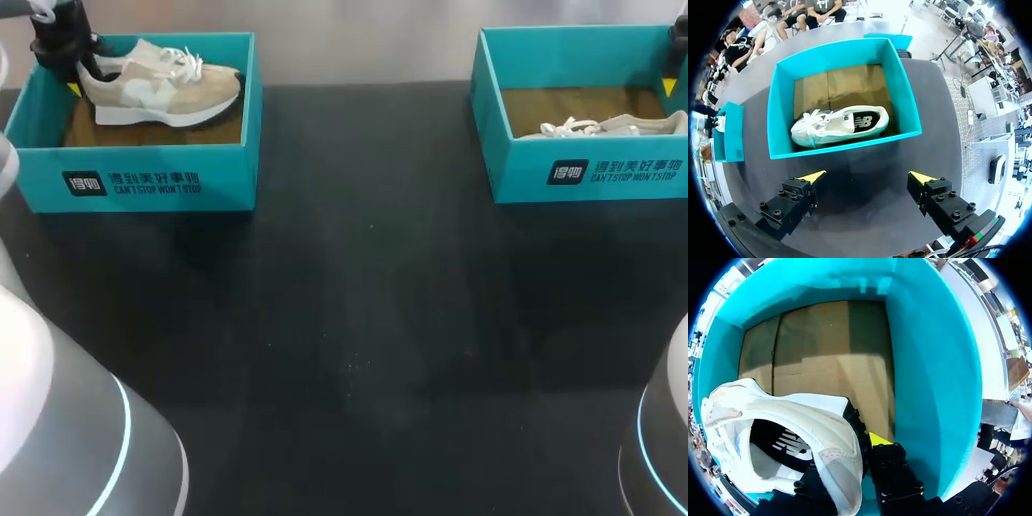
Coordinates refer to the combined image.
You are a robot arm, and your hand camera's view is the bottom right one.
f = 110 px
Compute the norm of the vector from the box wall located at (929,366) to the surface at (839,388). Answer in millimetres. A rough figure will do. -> 123
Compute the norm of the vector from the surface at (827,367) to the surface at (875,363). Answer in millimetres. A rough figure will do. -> 72
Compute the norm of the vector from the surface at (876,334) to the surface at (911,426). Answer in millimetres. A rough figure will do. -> 145
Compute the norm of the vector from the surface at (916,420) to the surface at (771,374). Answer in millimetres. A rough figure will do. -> 234
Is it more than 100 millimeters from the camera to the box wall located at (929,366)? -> no
